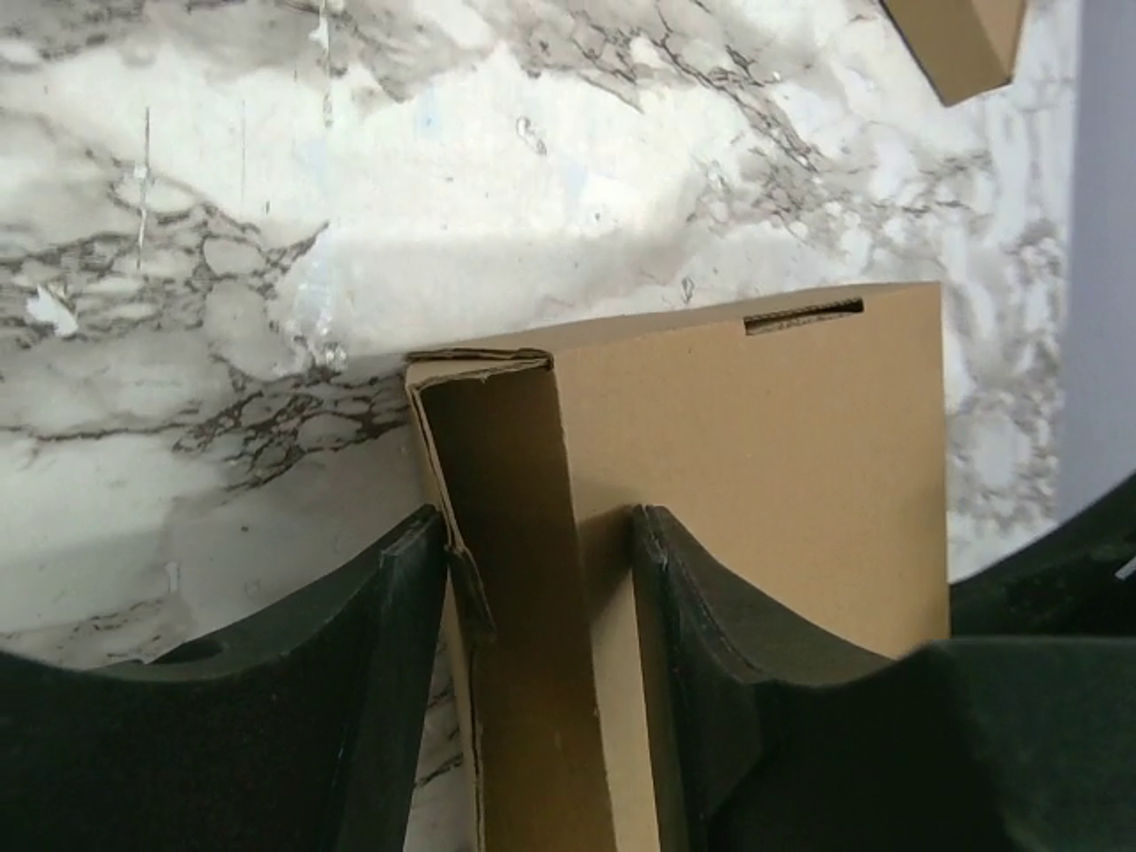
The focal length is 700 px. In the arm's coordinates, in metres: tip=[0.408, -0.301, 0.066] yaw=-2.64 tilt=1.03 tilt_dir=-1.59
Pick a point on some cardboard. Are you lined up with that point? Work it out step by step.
Cardboard: pixel (961, 39)
Going straight down, the gripper lands at: (540, 521)
Error right in the image: about 0.277 m
Error up in the image: about 0.204 m
Image right, in the arm's axes = (cos(yaw), sin(yaw)) = (cos(-2.64), sin(-2.64)) = (-0.877, -0.481)
Image up, in the arm's axes = (-sin(yaw), cos(yaw)) = (0.481, -0.877)
Move = error right * image right + error up * image up = 0.277 * (-0.877, -0.481) + 0.204 * (0.481, -0.877) = (-0.145, -0.312) m
New position = tip + move = (0.408, -0.301) + (-0.145, -0.312) = (0.263, -0.613) m
Length of the move = sqrt((-0.145)^2 + (-0.312)^2) = 0.344 m
Lined up (within 0.02 m)? 0.344 >= 0.02, so no
